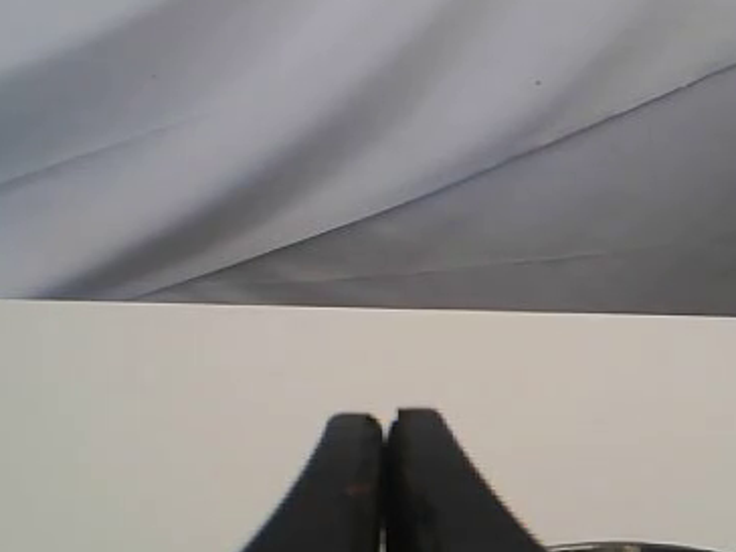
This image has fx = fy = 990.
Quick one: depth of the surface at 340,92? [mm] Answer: 1060
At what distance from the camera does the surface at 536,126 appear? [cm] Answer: 107.9
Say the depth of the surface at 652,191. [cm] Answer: 111.3
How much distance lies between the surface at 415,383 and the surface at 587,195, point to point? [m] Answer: 0.609
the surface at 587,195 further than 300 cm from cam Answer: No.
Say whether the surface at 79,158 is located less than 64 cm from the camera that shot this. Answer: No.
